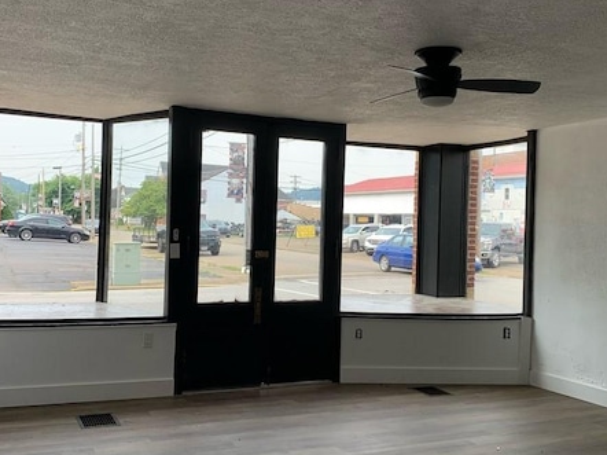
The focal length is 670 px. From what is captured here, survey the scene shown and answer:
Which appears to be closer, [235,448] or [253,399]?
[235,448]

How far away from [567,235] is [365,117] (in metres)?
1.96

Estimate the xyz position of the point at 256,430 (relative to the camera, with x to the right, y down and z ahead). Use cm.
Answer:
(-31, 132, 436)

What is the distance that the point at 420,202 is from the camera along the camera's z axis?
700 cm

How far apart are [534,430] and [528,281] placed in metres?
1.74

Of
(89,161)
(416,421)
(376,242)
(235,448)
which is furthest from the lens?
(376,242)

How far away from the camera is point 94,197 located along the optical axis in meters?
5.66

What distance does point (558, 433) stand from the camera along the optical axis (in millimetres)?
4510

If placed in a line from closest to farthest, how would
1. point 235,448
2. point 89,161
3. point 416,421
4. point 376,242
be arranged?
1. point 235,448
2. point 416,421
3. point 89,161
4. point 376,242

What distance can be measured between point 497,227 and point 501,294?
2.13 feet

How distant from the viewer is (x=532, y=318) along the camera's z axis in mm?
5937

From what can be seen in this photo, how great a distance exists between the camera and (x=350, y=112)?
5.20 meters

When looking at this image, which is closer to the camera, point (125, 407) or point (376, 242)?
point (125, 407)

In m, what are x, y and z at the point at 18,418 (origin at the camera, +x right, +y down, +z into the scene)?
(-1.88, 1.26, 4.43)

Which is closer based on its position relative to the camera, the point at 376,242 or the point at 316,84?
the point at 316,84

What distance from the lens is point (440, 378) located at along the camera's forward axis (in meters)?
5.84

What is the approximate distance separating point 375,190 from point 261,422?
2.96 meters

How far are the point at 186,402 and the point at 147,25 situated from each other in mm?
2945

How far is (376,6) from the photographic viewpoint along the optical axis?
9.12 ft

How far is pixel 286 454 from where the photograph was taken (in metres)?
3.93

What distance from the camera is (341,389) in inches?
218

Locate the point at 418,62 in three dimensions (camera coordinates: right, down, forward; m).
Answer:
(0.62, -0.89, 3.62)

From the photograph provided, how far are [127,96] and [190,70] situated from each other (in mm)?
991
